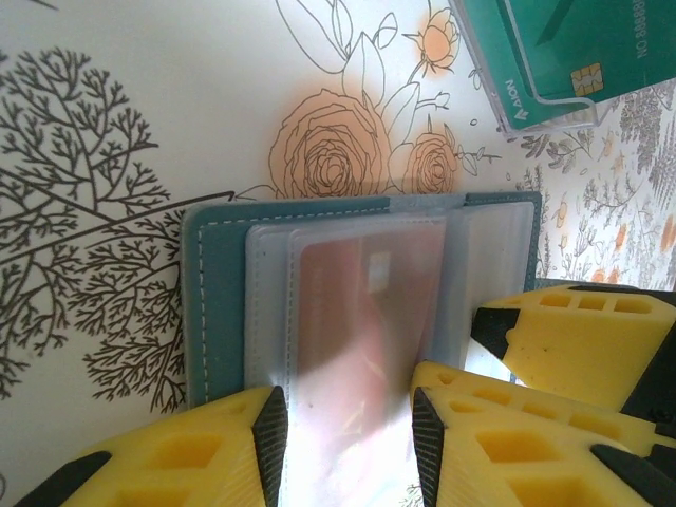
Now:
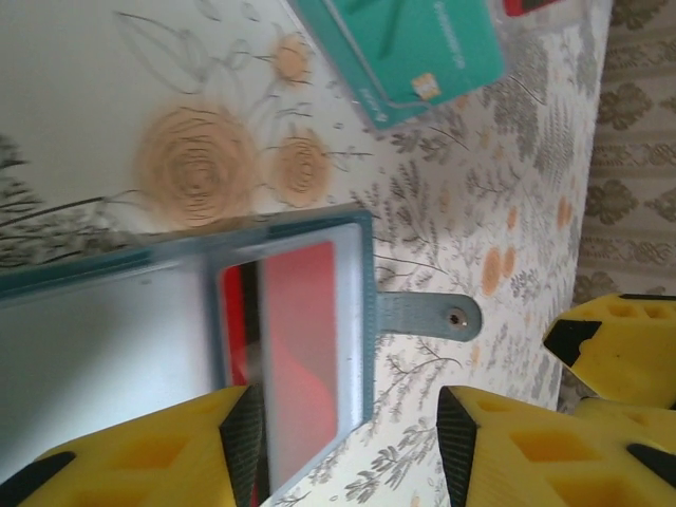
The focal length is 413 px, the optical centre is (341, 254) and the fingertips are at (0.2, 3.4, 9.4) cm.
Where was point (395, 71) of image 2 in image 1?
[552, 60]
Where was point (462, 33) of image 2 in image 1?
[654, 11]
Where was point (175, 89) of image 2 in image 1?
[319, 67]
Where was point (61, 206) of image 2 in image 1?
[190, 200]
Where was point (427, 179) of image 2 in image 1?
[549, 188]
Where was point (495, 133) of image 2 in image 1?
[619, 140]
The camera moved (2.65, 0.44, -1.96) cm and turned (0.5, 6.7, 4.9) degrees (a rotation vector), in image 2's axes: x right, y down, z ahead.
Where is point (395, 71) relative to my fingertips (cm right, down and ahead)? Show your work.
Match in image 1: (552, 60)
Lens distortion: small
With the camera's turn undone = (552, 60) rotated by (-0.5, -6.7, -4.9) degrees = (478, 59)
Parallax in x = 478 − 395 = 83 px
Pixels from centre = 478 − 341 = 137 px
Depth = (focal length × move right − pixels from centre × move ahead) / parallax = (413 × 2.65 − 137 × (-1.96)) / 83 = (1094.45 − (-268.52)) / 83 = 1362.97 / 83 = 16.4 cm
Right of the camera = (x − centre x) × depth / focal length = (395 − 341) × 16.4 / 413 = 2.1 cm
Down from the camera = (y − centre y) × depth / focal length = (71 − 254) × 16.4 / 413 = -7.3 cm
Offset = (right, down, depth) − fingertips = (2.1, -7.3, 16.4) − (0.2, 3.4, 9.4) = (1.9, -10.7, 7.0) cm
Between the fingers? no
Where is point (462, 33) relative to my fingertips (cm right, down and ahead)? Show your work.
Match in image 1: (654, 11)
Lens distortion: small
With the camera's turn undone = (654, 11) rotated by (-0.5, -6.7, -4.9) degrees = (563, 11)
Parallax in x = 563 − 462 = 101 px
Pixels from centre = 563 − 341 = 222 px
Depth = (focal length × move right − pixels from centre × move ahead) / parallax = (413 × 2.65 − 222 × (-1.96)) / 101 = (1094.45 − (-435.12)) / 101 = 1529.57 / 101 = 15.1 cm
Right of the camera = (x − centre x) × depth / focal length = (462 − 341) × 15.1 / 413 = 4.4 cm
Down from the camera = (y − centre y) × depth / focal length = (33 − 254) × 15.1 / 413 = -8.1 cm
Offset = (right, down, depth) − fingertips = (4.4, -8.1, 15.1) − (0.2, 3.4, 9.4) = (4.2, -11.5, 5.7) cm
Between the fingers? no
